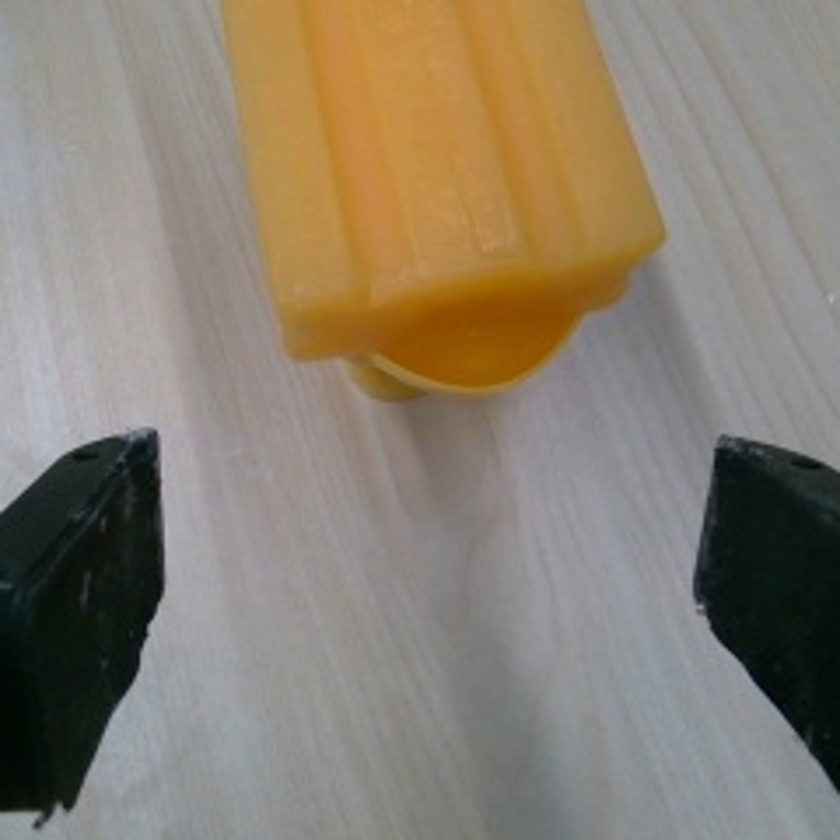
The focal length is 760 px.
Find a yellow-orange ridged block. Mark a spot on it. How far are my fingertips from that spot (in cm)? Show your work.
Where the fingertips would meet: pixel (415, 478), depth ~ 11.2 cm
Yellow-orange ridged block: pixel (456, 211), depth ~ 13.3 cm
Ahead = object depth - fingertip depth = 13.3 - 11.2 = 2.1 cm
Right of the fingertips ~ 0.9 cm
Down from the fingertips ~ -4.5 cm
Straight-line distance = sqrt(ahead**2 + right**2 + down**2) = sqrt(2.1**2 + 0.9**2 + (-4.5)**2) = 5.0 cm
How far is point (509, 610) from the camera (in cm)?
19.7
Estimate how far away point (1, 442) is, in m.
0.214
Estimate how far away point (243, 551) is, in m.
0.203
